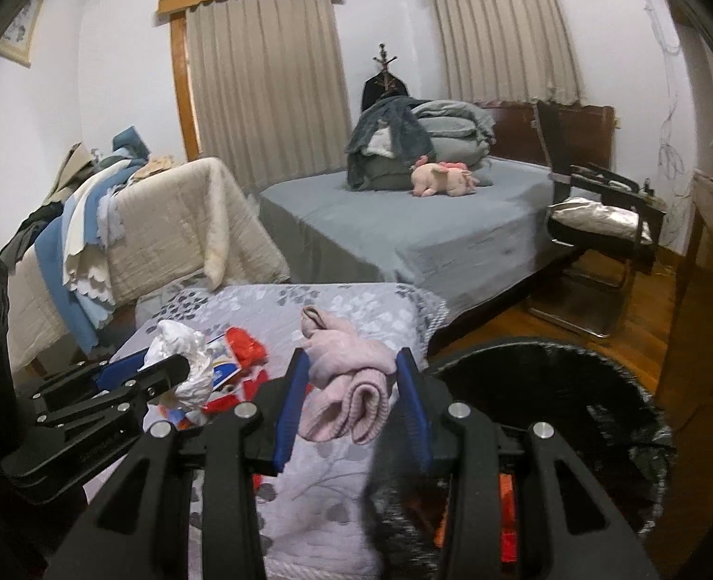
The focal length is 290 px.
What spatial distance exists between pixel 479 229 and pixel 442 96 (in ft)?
8.06

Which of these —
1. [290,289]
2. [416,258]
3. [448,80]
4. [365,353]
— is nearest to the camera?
[365,353]

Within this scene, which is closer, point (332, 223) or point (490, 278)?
point (490, 278)

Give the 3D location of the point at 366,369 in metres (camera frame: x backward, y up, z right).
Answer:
(-0.118, -0.033, 0.004)

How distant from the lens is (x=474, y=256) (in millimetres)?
916

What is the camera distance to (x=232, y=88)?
1.88m

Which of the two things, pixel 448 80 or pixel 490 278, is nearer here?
pixel 490 278

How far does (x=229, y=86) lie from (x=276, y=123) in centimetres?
58.1

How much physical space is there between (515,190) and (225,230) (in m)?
1.31

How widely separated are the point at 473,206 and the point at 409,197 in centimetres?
30.9

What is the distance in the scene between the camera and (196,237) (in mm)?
648

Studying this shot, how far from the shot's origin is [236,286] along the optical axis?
61.0cm

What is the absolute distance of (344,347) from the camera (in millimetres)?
123

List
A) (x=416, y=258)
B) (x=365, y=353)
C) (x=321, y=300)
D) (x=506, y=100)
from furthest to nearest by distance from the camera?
(x=506, y=100)
(x=416, y=258)
(x=321, y=300)
(x=365, y=353)

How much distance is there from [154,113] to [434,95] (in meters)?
2.84

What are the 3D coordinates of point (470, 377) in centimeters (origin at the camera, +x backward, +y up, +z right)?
(-33.1, -11.0, 14.3)

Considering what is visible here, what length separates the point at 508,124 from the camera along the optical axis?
78.22 inches

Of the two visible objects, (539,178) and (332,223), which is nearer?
(332,223)

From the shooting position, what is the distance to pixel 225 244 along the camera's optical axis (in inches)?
23.55

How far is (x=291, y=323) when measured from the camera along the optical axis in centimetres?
47.7

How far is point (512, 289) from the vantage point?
3.529ft

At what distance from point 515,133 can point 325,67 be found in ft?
6.16

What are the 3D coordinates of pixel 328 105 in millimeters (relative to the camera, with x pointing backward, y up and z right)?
(-2374, 1786, -261)
